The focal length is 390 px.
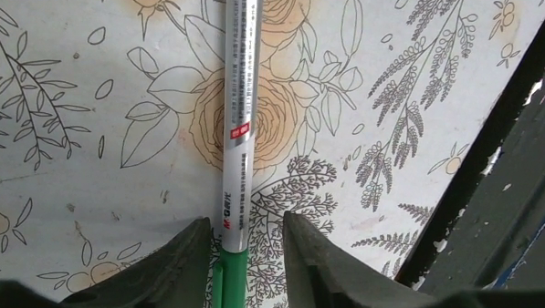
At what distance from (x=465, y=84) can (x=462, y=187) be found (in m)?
0.053

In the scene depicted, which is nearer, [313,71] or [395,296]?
[395,296]

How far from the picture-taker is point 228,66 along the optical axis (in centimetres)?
12.4

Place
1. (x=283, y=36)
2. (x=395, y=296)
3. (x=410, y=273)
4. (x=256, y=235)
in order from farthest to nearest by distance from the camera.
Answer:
(x=410, y=273) → (x=256, y=235) → (x=283, y=36) → (x=395, y=296)

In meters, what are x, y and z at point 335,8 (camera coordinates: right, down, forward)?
(0.021, -0.048, 0.134)

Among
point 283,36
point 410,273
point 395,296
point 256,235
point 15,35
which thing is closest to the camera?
point 395,296

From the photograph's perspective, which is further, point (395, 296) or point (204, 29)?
point (204, 29)

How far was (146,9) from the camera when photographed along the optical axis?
0.371ft

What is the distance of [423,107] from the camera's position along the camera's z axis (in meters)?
0.164

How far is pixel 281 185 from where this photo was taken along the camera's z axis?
0.155m

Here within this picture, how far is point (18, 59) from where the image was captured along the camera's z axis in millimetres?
106

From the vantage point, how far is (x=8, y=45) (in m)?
0.104

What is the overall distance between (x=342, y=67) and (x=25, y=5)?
100 mm

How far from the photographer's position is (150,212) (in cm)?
13.9

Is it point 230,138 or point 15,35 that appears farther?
point 230,138

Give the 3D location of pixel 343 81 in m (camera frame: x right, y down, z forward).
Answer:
(0.026, -0.026, 0.146)

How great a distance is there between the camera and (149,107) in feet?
0.408

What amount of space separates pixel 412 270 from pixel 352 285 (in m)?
0.144

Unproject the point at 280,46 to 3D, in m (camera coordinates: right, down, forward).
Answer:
(0.003, -0.036, 0.132)

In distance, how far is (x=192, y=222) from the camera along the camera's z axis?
14.3cm

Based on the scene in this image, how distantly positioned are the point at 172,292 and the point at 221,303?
0.079 meters

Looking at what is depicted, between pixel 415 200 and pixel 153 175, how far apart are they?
11.9cm

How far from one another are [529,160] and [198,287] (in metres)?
0.172
